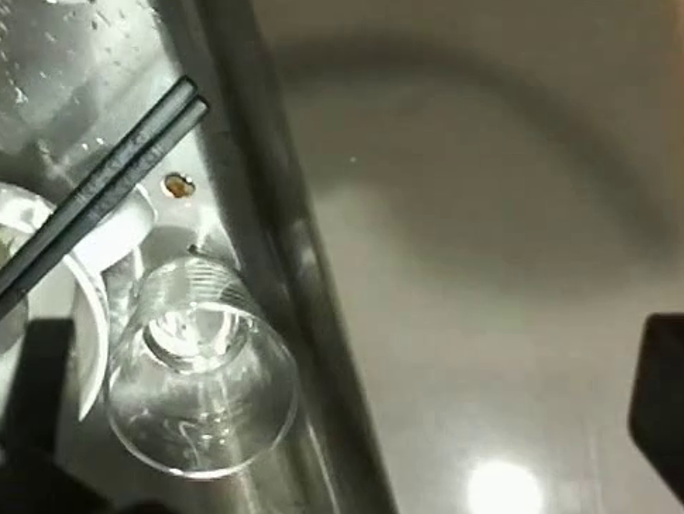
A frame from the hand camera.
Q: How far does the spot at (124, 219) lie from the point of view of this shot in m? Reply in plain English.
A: From the lens, the spot at (124, 219) is about 0.37 meters away.
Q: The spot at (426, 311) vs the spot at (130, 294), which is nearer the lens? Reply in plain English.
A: Between the spot at (426, 311) and the spot at (130, 294), the one closer to the camera is the spot at (426, 311).
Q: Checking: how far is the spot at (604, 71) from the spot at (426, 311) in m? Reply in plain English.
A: The distance separating the spot at (604, 71) and the spot at (426, 311) is roughly 0.07 meters.
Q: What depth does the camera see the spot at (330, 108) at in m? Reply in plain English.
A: Relative to the camera, the spot at (330, 108) sits at a depth of 0.25 meters.
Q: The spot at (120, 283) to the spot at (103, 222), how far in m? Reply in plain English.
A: Straight-line distance, the spot at (120, 283) to the spot at (103, 222): 0.07 meters.
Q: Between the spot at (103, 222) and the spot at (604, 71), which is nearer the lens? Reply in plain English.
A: Depth-wise, of the spot at (604, 71) and the spot at (103, 222), the nearer is the spot at (604, 71).
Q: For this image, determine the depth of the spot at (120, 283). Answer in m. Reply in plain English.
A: The spot at (120, 283) sits 0.44 meters from the camera.
